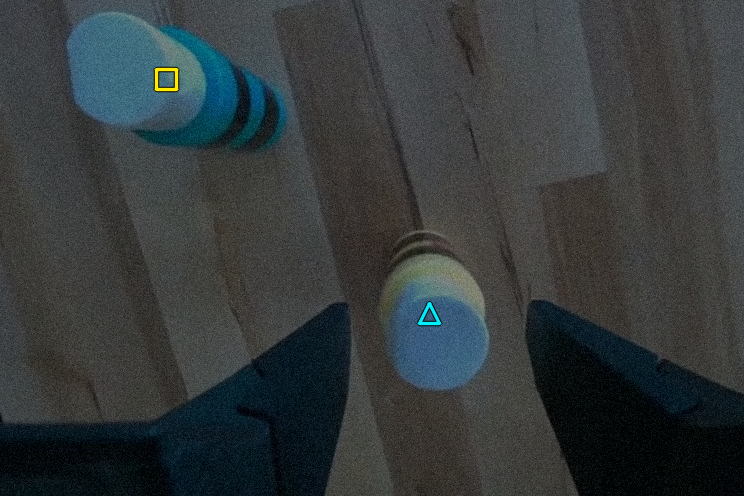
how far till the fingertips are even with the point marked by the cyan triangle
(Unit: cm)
Estimated 0.9cm.
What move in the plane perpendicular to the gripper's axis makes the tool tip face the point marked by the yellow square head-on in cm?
Move 6.8cm to the left and 5.3cm up.
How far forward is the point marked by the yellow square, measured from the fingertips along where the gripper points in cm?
2.2cm more.
